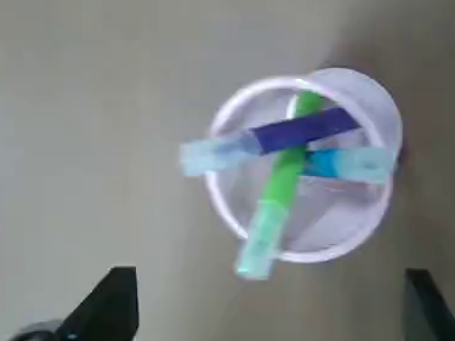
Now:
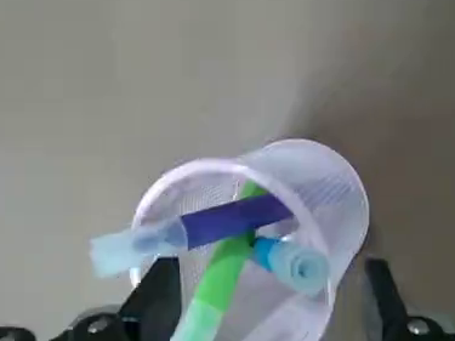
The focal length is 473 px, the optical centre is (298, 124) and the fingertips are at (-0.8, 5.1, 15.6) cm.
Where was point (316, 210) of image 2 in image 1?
[374, 122]
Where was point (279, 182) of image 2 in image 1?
[345, 96]
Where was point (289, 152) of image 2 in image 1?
[338, 76]
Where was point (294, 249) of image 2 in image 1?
[360, 150]
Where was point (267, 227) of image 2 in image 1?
[319, 142]
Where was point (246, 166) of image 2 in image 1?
[315, 82]
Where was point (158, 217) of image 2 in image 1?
[231, 129]
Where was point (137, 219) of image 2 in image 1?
[215, 129]
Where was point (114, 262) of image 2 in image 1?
[196, 166]
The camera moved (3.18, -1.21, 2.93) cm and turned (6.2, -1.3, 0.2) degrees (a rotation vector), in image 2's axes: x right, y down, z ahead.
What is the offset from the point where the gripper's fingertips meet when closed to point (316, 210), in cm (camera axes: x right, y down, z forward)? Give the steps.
Same point in image 1: (374, 122)
Lens distortion: small
Corrected for the turn = (374, 122) rotated by (-6.2, 1.3, -0.2) degrees = (386, 173)
Disparity in x = 386 - 316 = 70 px
Pixels from centre = 386 - 298 = 88 px
Depth = (focal length × move right - pixels from centre × move ahead) / disparity = (473 × 3.18 - 88 × 2.93) / 70 = (1504.14 - 257.84) / 70 = 1246.3 / 70 = 17.8 cm
Right of the camera = (x - centre x) × depth / focal length = (316 - 298) × 17.8 / 473 = 0.7 cm
Down from the camera = (y - centre y) × depth / focal length = (210 - 124) × 17.8 / 473 = 3.2 cm
Offset = (right, down, depth) - fingertips = (0.7, 3.2, 17.8) - (-0.8, 5.1, 15.6) = (1.5, -1.9, 2.2) cm
Between the fingers? no
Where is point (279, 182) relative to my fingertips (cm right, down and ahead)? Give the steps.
Same point in image 1: (345, 96)
Lens distortion: small
Corrected for the turn = (345, 96) rotated by (-6.2, 1.3, -0.2) degrees = (356, 147)
Disparity in x = 356 - 279 = 77 px
Pixels from centre = 356 - 298 = 58 px
Depth = (focal length × move right - pixels from centre × move ahead) / disparity = (473 × 3.18 - 58 × 2.93) / 77 = (1504.14 - 169.94) / 77 = 1334.2 / 77 = 17.3 cm
Right of the camera = (x - centre x) × depth / focal length = (279 - 298) × 17.3 / 473 = -0.7 cm
Down from the camera = (y - centre y) × depth / focal length = (182 - 124) × 17.3 / 473 = 2.1 cm
Offset = (right, down, depth) - fingertips = (-0.7, 2.1, 17.3) - (-0.8, 5.1, 15.6) = (0.1, -3.0, 1.7) cm
Between the fingers? no
